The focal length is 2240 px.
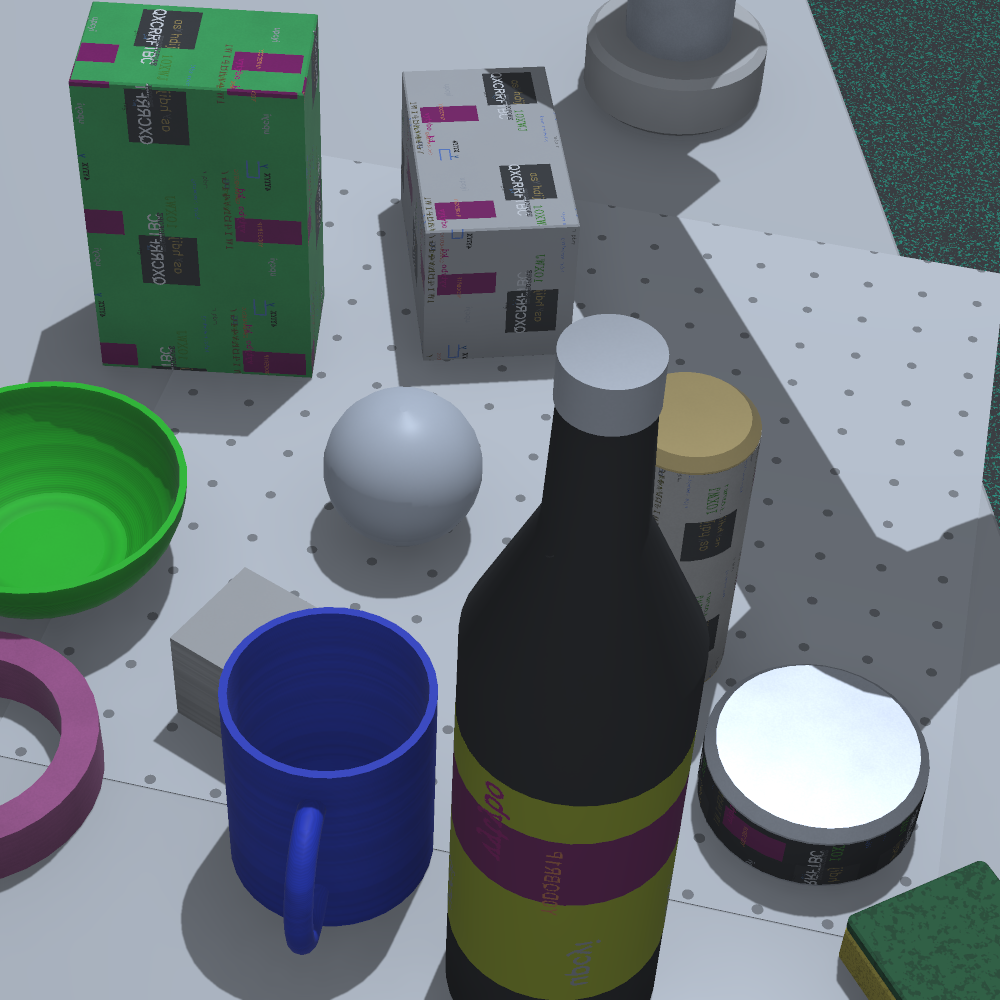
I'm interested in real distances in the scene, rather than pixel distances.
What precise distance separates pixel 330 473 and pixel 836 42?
1.846m

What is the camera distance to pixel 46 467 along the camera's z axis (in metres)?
0.957

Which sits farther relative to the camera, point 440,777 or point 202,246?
point 202,246

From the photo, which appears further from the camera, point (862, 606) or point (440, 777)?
point (862, 606)

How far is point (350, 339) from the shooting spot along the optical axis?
1.038 meters

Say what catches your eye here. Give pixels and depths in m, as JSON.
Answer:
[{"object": "ball", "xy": [402, 466], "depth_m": 0.902}, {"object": "bottle", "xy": [576, 704], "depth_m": 0.646}]

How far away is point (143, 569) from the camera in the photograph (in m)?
0.890

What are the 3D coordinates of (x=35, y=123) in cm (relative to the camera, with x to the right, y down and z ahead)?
(-23.8, -19.3, 114.4)

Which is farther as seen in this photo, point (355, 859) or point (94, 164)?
point (94, 164)

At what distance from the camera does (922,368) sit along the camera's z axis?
104.0 centimetres

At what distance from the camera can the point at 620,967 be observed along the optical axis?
0.750 m

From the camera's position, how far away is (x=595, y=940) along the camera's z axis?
2.396ft

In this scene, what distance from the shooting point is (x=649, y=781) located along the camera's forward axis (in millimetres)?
677

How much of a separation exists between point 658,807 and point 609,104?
0.553 m

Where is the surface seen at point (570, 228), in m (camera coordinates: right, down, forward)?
(0.031, -0.119, 0.982)

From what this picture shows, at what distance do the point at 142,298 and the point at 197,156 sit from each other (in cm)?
8.5

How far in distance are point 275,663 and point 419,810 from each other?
0.075 metres

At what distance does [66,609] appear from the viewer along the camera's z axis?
2.889ft
